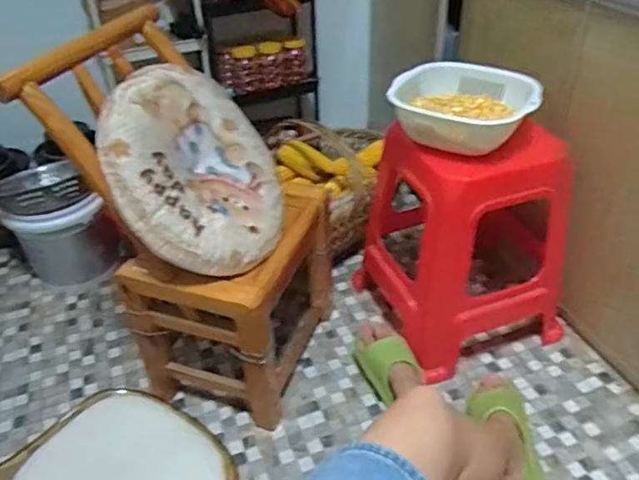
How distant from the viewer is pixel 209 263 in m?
0.96

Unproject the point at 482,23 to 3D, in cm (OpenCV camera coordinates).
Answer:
(39.2, -52.0, 137.2)

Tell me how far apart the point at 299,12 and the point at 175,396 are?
1.08 metres

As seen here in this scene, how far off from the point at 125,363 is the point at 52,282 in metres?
0.42

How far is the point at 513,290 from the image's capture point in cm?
124.5

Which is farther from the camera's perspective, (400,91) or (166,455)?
(400,91)

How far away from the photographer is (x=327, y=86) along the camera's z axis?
1.86 meters

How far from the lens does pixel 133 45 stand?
1.55m

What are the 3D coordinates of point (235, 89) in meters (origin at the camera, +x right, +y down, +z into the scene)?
(-0.255, -0.457, 1.726)

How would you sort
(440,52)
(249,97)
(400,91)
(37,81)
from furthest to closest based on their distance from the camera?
(249,97)
(440,52)
(400,91)
(37,81)

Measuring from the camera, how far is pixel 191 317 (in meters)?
1.08

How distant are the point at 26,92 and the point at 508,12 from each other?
1.01 meters

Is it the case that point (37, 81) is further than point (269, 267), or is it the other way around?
point (269, 267)

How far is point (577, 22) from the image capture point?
1.11 m

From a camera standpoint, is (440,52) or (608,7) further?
(440,52)

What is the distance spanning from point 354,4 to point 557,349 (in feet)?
3.95

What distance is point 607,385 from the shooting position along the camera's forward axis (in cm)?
124.7

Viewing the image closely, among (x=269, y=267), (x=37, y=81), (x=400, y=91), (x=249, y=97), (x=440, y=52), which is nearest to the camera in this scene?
(x=37, y=81)

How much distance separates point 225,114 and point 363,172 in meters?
0.48

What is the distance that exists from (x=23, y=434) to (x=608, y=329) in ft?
4.24

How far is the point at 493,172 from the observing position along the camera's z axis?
106.7 cm

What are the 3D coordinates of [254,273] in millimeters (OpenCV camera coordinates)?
(-117, 60, 1023)

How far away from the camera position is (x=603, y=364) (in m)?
1.28
